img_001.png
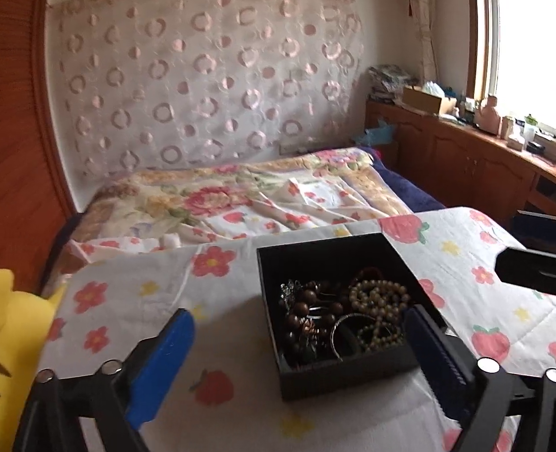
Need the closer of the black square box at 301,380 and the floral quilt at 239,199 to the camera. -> the black square box
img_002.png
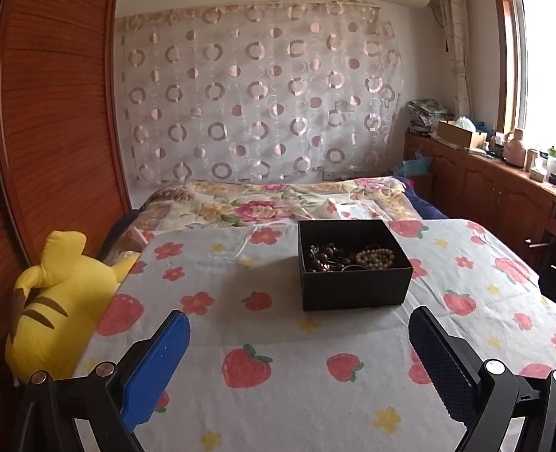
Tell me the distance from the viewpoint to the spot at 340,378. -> roughly 22.2 cm
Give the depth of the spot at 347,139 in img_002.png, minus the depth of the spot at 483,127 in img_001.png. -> 88.9 cm
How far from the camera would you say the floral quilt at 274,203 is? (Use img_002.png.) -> roughly 131.3 cm
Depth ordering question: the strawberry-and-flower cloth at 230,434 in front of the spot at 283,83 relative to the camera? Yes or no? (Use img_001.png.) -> yes
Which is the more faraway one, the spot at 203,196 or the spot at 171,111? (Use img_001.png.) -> the spot at 171,111
